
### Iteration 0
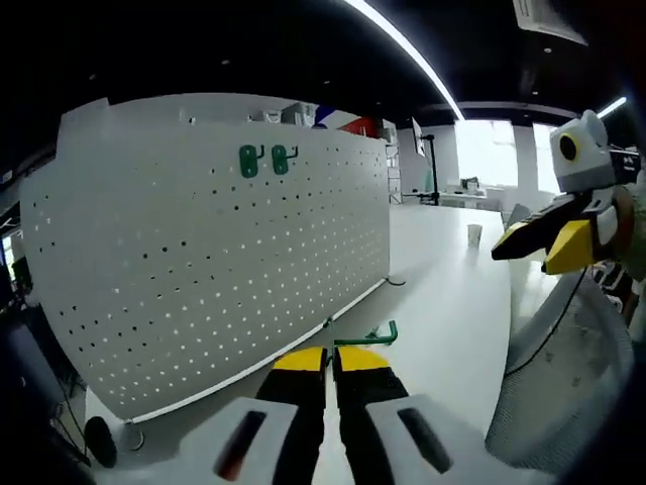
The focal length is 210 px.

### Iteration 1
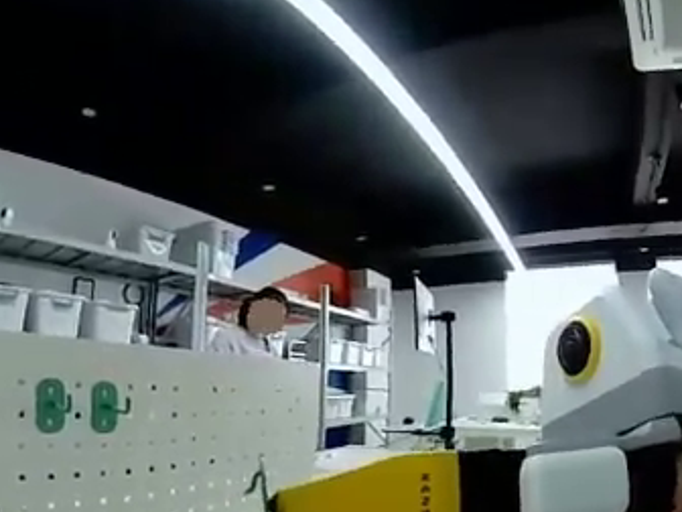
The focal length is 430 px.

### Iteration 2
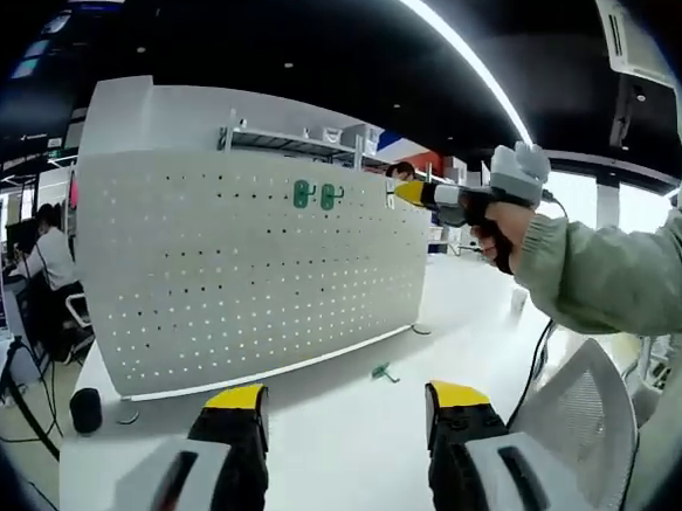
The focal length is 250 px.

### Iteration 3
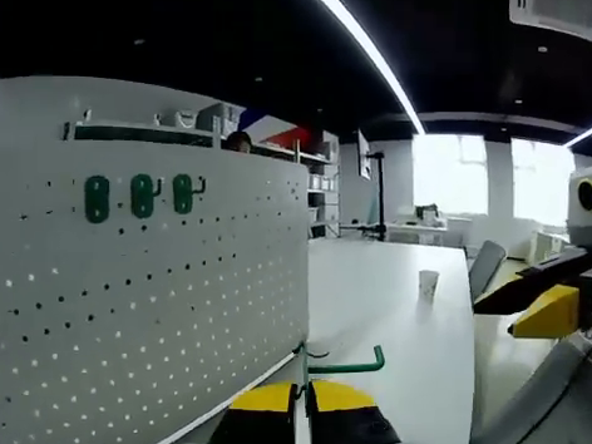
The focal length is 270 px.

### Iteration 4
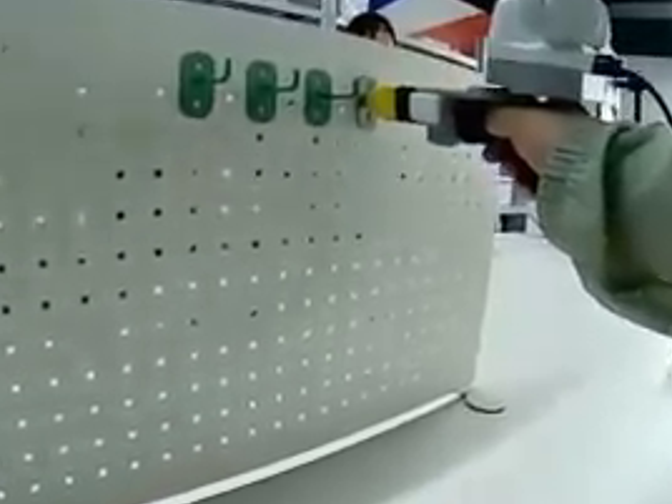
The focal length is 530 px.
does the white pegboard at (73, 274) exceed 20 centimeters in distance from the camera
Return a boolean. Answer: True
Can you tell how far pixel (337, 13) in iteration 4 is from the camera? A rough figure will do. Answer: 281 centimeters
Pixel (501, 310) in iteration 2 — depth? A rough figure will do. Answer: 77 centimeters
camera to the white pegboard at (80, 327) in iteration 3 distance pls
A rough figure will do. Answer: 17 centimeters
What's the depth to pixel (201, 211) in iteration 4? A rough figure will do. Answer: 35 centimeters
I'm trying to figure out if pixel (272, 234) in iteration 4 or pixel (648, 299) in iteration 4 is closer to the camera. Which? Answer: Pixel (648, 299) in iteration 4
